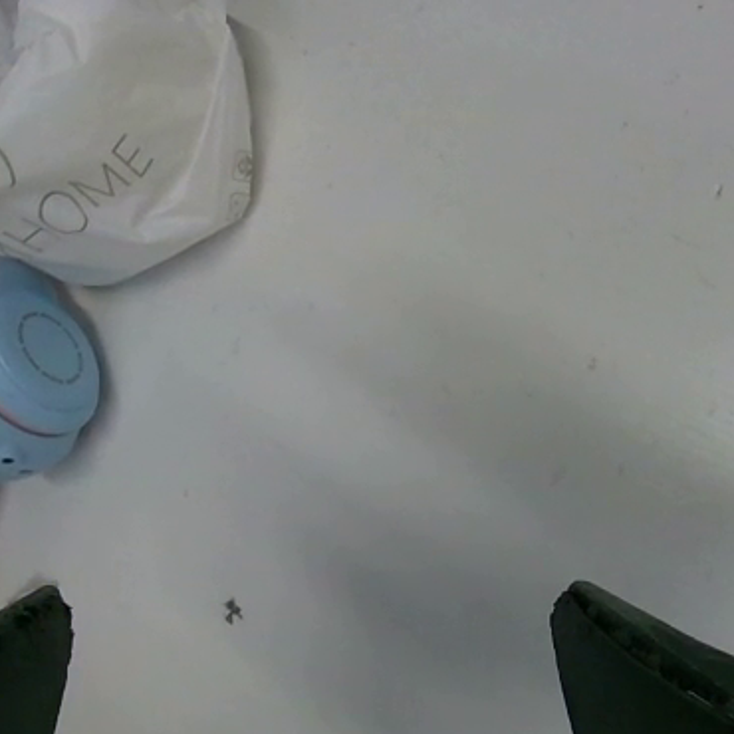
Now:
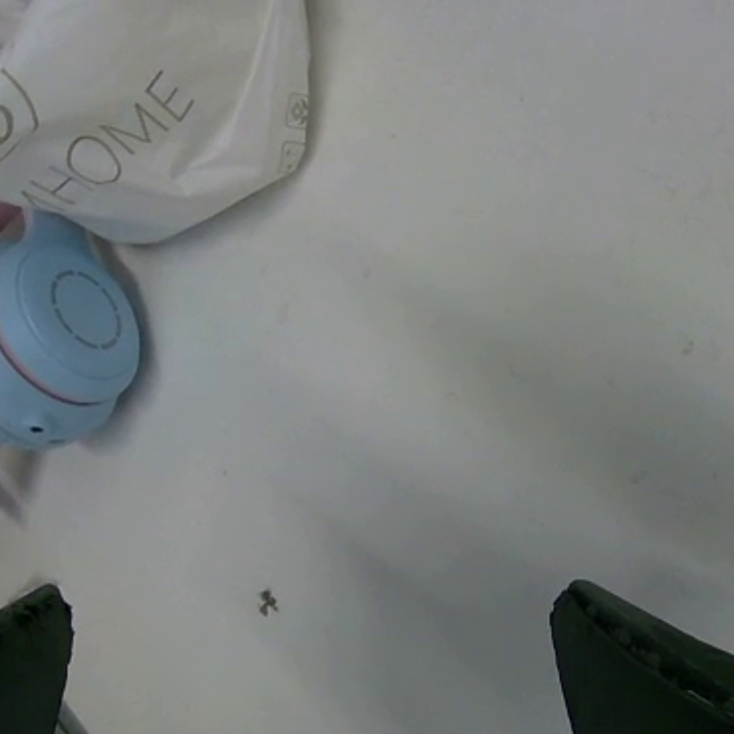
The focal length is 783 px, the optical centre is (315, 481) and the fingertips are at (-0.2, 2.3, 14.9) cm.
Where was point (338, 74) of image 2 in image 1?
[277, 132]
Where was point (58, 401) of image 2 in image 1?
[27, 434]
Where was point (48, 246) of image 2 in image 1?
[14, 290]
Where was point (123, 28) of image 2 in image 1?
[93, 98]
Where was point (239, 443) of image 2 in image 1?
[198, 466]
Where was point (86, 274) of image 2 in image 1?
[49, 315]
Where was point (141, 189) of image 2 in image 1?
[105, 237]
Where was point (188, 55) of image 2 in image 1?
[148, 120]
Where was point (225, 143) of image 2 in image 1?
[180, 196]
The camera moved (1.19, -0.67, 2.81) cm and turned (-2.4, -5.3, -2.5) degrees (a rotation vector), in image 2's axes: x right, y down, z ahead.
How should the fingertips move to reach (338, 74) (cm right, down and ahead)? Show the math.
Same point in image 1: (277, 132)
Lens distortion: small
With the camera's turn undone = (277, 132) rotated by (2.4, 5.3, 2.5) degrees = (366, 92)
Disparity in x = 366 - 338 = 28 px
Pixels from centre = 366 - 315 = 51 px
Depth = (focal length * move right - pixels from centre * move ahead) / disparity = (783 * 1.19 - 51 * 2.81) / 28 = (931.77 - 143.31) / 28 = 788.46 / 28 = 28.2 cm
Right of the camera = (x - centre x) * depth / focal length = (338 - 315) * 28.2 / 783 = 0.8 cm
Down from the camera = (y - centre y) * depth / focal length = (74 - 481) * 28.2 / 783 = -14.7 cm
Offset = (right, down, depth) - fingertips = (0.8, -14.7, 28.2) - (-0.2, 2.3, 14.9) = (1.0, -17.0, 13.3) cm
Is that point where the fingertips would close? no
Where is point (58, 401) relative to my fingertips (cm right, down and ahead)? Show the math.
Same point in image 1: (27, 434)
Lens distortion: small
With the camera's turn undone = (27, 434) rotated by (2.4, 5.3, 2.5) degrees = (109, 392)
Disparity in x = 109 - 58 = 51 px
Pixels from centre = 109 - 315 = -206 px
Depth = (focal length * move right - pixels from centre * move ahead) / disparity = (783 * 1.19 - (-206) * 2.81) / 51 = (931.77 - (-578.86)) / 51 = 1510.63 / 51 = 29.6 cm
Right of the camera = (x - centre x) * depth / focal length = (58 - 315) * 29.6 / 783 = -9.7 cm
Down from the camera = (y - centre y) * depth / focal length = (401 - 481) * 29.6 / 783 = -3.0 cm
Offset = (right, down, depth) - fingertips = (-9.7, -3.0, 29.6) - (-0.2, 2.3, 14.9) = (-9.5, -5.3, 14.7) cm
Is that point where the fingertips would close? no
